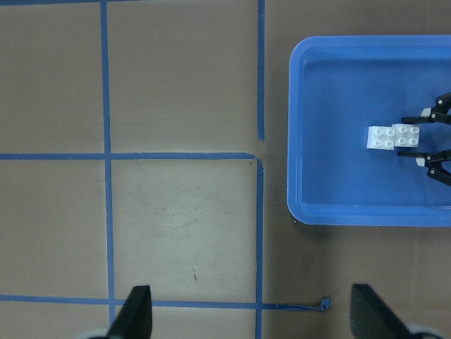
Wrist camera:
In 3D, how far are the fingertips from the blue tray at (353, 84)? Answer: The distance separating the blue tray from the fingertips is 41.5 centimetres.
